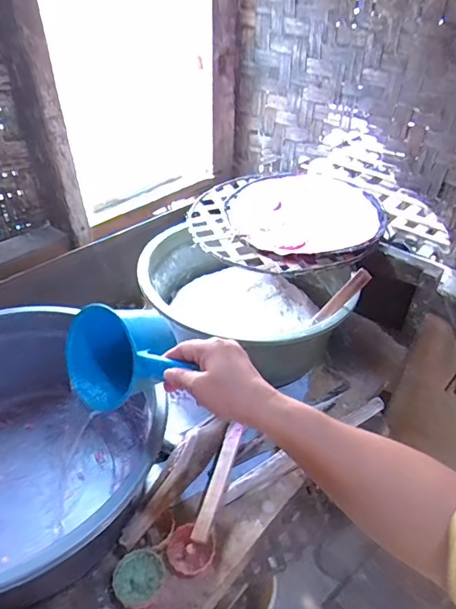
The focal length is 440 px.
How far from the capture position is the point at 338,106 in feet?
3.296

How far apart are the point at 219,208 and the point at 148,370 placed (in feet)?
2.007

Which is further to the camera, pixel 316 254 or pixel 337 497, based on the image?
pixel 316 254

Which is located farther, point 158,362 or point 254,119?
point 254,119

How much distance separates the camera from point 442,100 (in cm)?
85.9

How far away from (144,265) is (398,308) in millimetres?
509

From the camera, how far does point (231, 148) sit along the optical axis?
4.064 feet

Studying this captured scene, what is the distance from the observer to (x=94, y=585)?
565 mm

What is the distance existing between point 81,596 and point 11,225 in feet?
2.291

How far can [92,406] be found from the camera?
1.719 ft

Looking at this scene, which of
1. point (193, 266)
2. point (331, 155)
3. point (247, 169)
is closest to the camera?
point (193, 266)

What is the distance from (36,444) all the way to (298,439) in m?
0.518

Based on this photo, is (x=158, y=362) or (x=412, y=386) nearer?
(x=158, y=362)

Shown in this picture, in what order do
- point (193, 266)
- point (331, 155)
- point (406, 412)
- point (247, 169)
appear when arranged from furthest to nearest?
point (331, 155) → point (247, 169) → point (406, 412) → point (193, 266)

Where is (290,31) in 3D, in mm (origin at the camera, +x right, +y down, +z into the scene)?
(138, -599, 973)

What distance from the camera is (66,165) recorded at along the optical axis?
935mm

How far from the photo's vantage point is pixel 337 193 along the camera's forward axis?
1035 mm

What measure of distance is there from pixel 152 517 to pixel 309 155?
89.8cm

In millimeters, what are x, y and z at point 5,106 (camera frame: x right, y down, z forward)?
(-407, -364, 813)

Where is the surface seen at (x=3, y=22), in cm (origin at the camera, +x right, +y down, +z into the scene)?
(-38.0, -47.8, 75.1)

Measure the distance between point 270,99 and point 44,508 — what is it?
3.269ft

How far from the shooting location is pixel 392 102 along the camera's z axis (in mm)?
923

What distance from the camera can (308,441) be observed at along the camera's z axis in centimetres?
37.5
